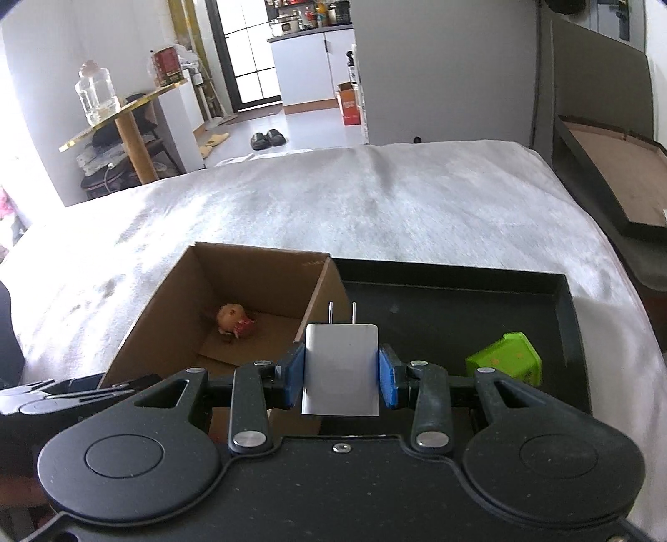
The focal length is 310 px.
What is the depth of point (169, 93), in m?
1.361
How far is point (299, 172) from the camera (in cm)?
58.9
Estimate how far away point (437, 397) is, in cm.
7.4
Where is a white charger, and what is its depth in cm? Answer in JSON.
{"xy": [341, 352], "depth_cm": 12.1}
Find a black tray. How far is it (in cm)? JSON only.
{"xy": [596, 183], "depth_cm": 41.0}
